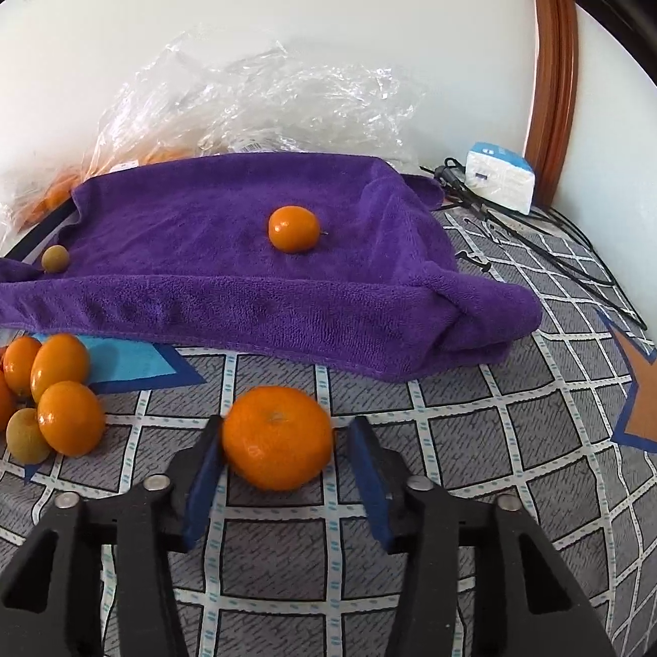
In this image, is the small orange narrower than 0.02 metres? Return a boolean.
False
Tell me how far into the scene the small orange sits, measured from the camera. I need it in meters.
0.183 metres.
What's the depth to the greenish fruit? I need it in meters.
0.196 metres.
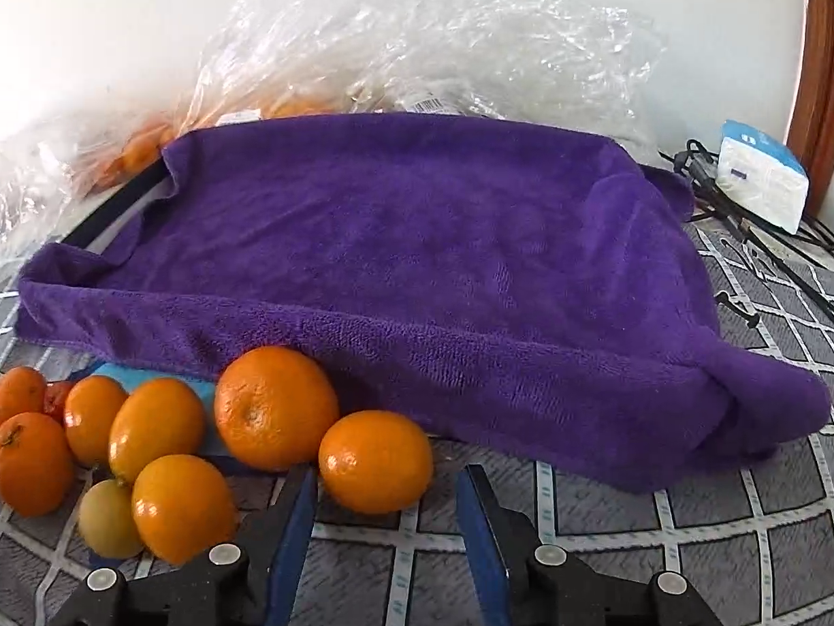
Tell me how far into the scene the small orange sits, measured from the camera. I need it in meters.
0.109 metres.
